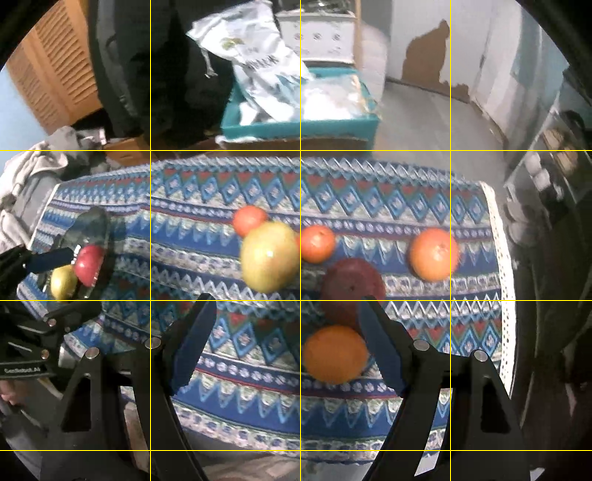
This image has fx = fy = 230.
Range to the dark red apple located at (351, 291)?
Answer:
0.211m
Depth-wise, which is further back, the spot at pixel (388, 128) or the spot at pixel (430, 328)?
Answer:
the spot at pixel (388, 128)
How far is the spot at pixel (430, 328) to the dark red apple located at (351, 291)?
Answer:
0.129m
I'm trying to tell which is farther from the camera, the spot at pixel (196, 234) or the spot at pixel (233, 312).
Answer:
the spot at pixel (196, 234)
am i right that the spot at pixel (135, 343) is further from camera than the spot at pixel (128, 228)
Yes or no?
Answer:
no
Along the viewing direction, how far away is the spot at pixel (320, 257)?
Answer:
0.261m
